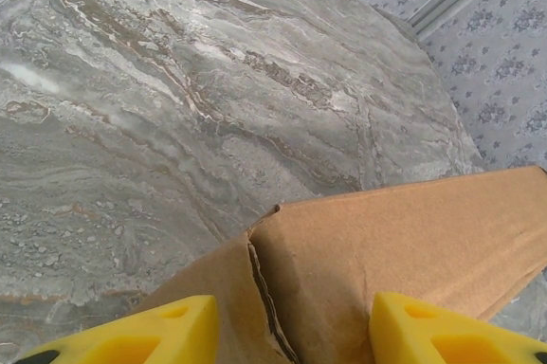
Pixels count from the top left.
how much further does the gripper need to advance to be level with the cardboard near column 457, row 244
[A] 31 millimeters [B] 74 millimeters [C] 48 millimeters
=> [C] 48 millimeters
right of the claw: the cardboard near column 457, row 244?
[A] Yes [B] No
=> [A] Yes
